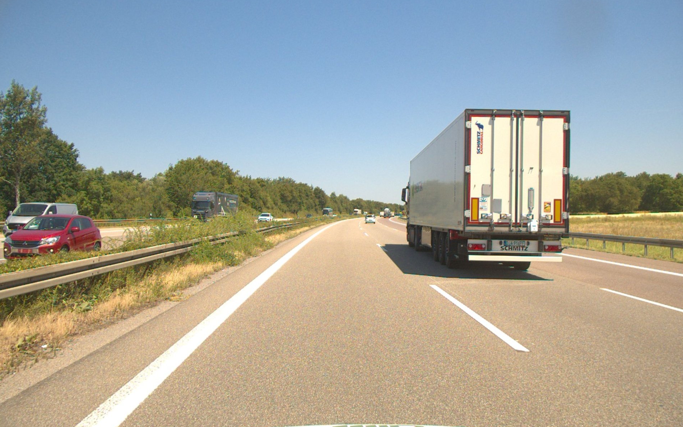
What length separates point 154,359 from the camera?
19.9ft

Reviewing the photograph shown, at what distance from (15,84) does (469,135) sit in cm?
4311

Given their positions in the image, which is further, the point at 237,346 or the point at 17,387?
the point at 237,346

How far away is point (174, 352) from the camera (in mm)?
6277

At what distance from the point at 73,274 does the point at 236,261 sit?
26.5 ft

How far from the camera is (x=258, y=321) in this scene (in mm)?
8198

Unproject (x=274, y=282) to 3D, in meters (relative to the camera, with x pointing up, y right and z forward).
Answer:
(-1.46, -1.50, 12.98)

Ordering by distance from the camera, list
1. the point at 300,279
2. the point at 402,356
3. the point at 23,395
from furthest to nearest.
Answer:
the point at 300,279, the point at 402,356, the point at 23,395

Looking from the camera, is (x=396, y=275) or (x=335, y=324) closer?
(x=335, y=324)

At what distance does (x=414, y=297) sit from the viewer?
10.9 m

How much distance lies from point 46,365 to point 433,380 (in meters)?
3.86

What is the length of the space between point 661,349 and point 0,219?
44.5m

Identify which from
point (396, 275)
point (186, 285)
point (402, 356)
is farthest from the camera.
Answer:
point (396, 275)

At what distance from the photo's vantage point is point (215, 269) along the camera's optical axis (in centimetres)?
1539

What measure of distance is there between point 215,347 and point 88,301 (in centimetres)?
386

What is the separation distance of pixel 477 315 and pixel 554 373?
317cm

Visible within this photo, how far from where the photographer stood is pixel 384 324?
8000mm

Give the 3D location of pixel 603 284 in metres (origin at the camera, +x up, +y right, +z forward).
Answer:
(-1.57, 6.03, 13.28)

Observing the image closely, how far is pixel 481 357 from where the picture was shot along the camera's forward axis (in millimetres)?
6299

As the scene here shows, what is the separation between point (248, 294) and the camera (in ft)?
35.8

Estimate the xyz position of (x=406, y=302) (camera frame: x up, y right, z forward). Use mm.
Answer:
(-1486, 1130, 10109)

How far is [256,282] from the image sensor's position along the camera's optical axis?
12.9 metres

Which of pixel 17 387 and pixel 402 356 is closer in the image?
pixel 17 387
